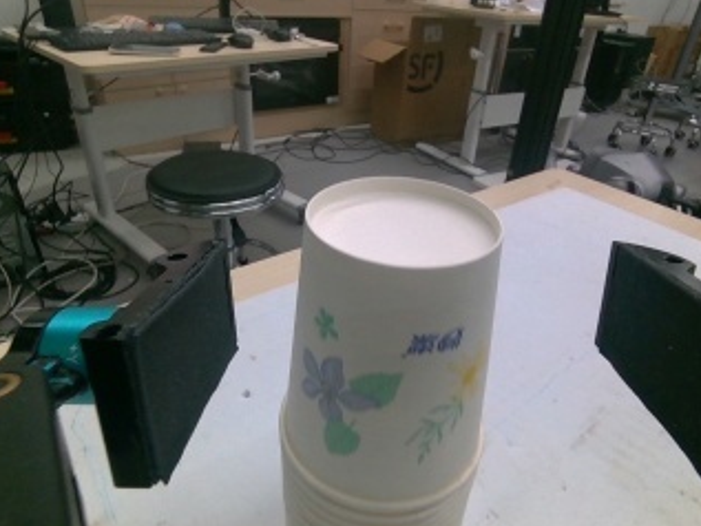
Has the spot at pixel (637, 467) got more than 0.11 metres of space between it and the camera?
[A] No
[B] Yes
B
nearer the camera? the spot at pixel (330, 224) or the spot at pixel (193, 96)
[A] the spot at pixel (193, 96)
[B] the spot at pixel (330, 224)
B
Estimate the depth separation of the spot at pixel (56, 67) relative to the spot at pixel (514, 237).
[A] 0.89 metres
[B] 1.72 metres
B
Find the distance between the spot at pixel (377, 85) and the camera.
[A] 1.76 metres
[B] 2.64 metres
B
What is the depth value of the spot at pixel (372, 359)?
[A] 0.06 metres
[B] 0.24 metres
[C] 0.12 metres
C
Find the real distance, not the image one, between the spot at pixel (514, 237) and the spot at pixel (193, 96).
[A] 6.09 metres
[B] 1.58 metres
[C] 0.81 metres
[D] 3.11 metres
B
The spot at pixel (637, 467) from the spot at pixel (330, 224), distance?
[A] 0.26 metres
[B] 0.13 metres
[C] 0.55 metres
A
